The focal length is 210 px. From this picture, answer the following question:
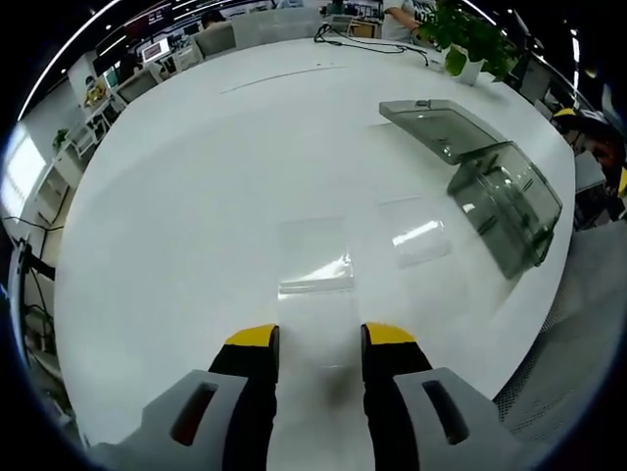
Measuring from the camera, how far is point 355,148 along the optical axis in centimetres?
20.2

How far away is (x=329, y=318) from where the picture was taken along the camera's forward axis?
126mm

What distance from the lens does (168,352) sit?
0.108m

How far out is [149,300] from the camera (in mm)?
127

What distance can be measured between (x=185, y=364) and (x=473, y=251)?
0.824 feet

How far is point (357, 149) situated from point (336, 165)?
0.035m

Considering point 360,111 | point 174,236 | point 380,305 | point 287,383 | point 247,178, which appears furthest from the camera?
point 360,111

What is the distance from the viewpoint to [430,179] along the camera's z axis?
183 mm

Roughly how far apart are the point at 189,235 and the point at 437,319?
21.0cm

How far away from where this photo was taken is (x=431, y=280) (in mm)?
135

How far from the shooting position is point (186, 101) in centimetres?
31.6

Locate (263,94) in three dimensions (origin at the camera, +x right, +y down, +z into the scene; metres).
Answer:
(-0.093, -0.235, 0.282)

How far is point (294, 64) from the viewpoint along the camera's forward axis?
377mm

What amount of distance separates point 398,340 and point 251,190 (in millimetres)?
163

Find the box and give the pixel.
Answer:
(508,201)

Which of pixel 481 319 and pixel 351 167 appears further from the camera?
pixel 351 167

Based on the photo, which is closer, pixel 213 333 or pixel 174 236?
pixel 213 333

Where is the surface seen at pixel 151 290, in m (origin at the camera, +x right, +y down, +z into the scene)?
(-0.146, 0.049, 0.131)
